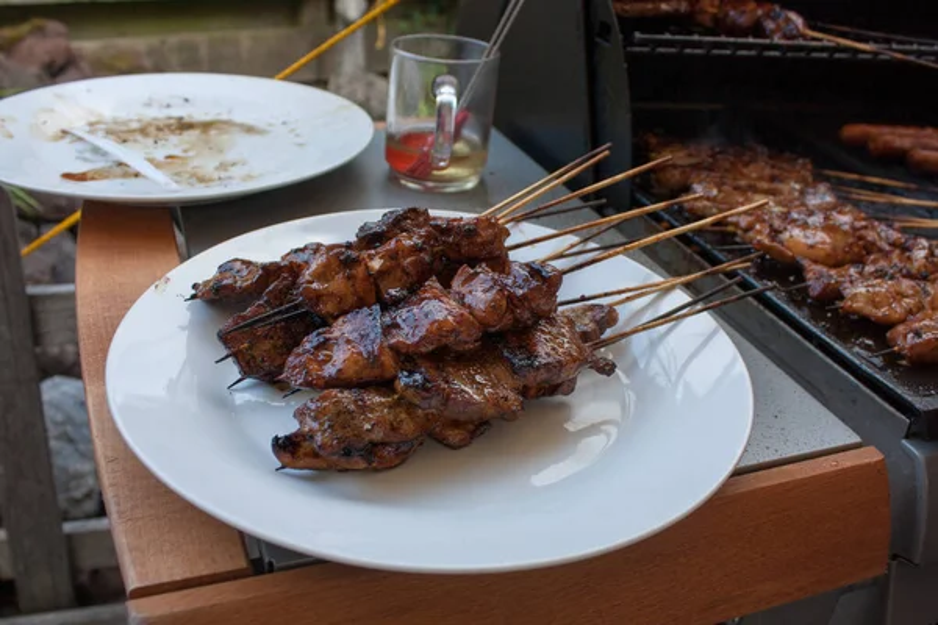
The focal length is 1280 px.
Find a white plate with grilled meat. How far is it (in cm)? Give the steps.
Location: (440, 492)
Opposite edges: (111, 408), (740, 455)
Span in pixels = √((740 − 111)² + (455 − 408)²) = 631 px
Actual span ≈ 27.7 cm
Depth = focal length × actual span ÷ span in pixels = 1280 × 27.7 ÷ 631 = 56.2 cm
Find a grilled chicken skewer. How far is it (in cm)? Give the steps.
Location: (454, 396)
Opposite edges: (275, 457), (768, 288)
Span in pixels = √((768 − 275)² + (457 − 288)²) = 521 px
Actual span ≈ 22.9 cm
Depth = focal length × actual span ÷ span in pixels = 1280 × 22.9 ÷ 521 = 56.3 cm
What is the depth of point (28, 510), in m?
1.061
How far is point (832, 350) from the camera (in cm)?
70.0
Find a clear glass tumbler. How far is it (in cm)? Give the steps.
Location: (440, 111)
Opposite edges: (435, 189), (444, 35)
Span in pixels = √((444 − 435)² + (189 − 35)²) = 154 px
Actual span ≈ 10.4 cm
Depth = focal length × actual span ÷ span in pixels = 1280 × 10.4 ÷ 154 = 86.4 cm
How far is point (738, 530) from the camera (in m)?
0.598
